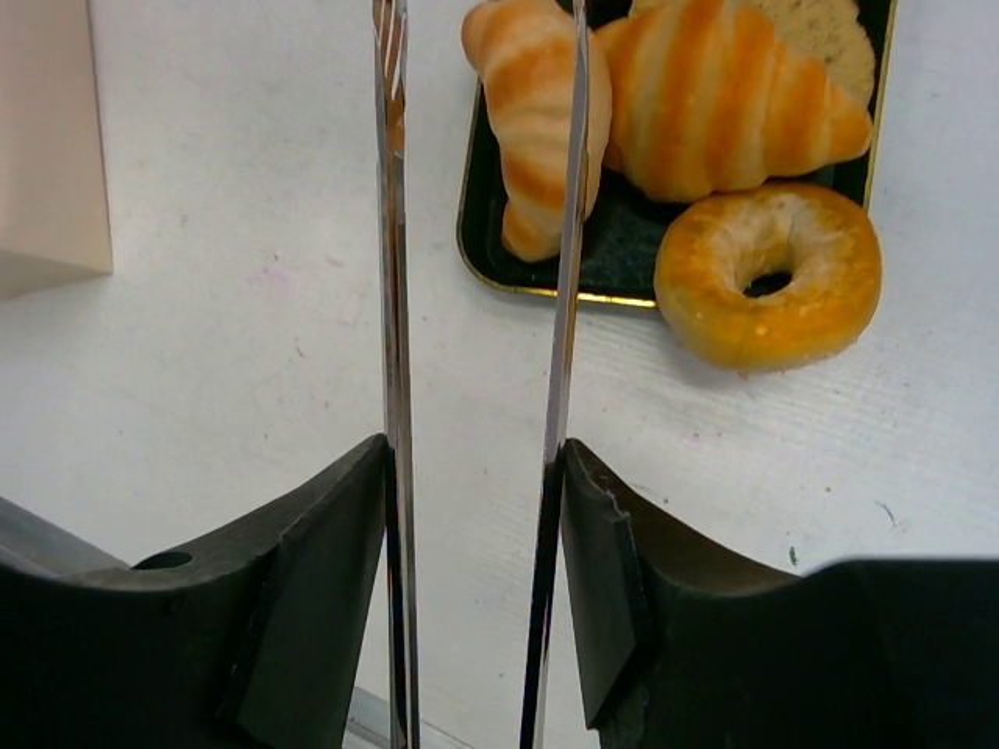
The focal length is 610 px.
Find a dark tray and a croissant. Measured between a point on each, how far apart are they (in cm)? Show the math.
Dark tray: at (626, 227), depth ≈ 30.1 cm
Croissant: at (723, 110), depth ≈ 22.9 cm
Offset in the image plane ≈ 3.4 cm
Depth offset = 30.1 - 22.9 = 7.2 cm
Distance = √(offset in the image plane² + depth offset²) = √(3.4² + 7.2²) = 8.0 cm
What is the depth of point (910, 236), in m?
0.276
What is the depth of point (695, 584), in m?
0.064
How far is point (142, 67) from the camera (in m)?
0.371
